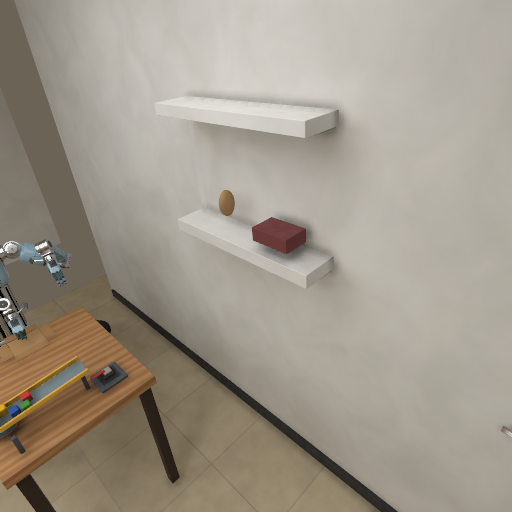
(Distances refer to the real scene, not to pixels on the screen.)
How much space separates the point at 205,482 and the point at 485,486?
143.0 cm

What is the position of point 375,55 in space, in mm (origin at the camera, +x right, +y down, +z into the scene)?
(328, -551, 1044)

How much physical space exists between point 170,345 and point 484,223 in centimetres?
261.7

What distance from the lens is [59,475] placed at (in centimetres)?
226.0

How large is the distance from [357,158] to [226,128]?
0.63 metres

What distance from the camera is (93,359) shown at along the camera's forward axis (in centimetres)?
187.4

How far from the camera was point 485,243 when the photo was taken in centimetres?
104.8

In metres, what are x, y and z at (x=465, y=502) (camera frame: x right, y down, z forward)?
(0.842, 0.991, 1.527)

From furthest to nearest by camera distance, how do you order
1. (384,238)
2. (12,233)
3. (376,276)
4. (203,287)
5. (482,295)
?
(12,233) → (203,287) → (376,276) → (384,238) → (482,295)

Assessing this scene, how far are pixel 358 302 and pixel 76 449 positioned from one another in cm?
206.5

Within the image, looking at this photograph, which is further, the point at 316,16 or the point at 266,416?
the point at 266,416

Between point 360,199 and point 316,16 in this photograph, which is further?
point 360,199

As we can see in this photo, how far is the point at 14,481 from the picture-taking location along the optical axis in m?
1.41

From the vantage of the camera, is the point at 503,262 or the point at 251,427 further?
the point at 251,427

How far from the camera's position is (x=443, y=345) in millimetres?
1286

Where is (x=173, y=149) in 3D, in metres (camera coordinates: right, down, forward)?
(-0.423, -0.546, 1.949)

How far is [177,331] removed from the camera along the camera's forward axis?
3.00 metres

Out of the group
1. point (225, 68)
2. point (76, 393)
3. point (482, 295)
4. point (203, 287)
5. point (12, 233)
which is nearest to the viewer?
point (482, 295)

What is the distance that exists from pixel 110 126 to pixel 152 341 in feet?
5.70

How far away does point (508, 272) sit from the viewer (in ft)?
3.40

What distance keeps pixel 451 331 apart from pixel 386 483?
106.4 cm

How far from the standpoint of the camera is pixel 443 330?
1.26m

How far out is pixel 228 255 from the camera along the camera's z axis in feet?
6.57
